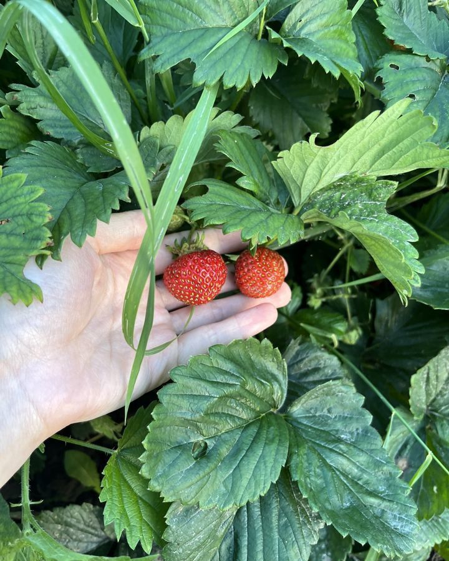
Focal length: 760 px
Is the breadth of the small strawberry near 196,277 smaller than 1.4 centimeters? Write 1 for yes and 0 for no.
0
Edge to edge, how wide is the green leaf near 220,427? [cm]
Measured across, the green leaf near 220,427 comes to 7.2 centimeters.
Along the viewing direction, how far away is the small strawberry near 196,277? [cm]
From the viewpoint of this photo, the small strawberry near 196,277 is 41.2 centimeters away.
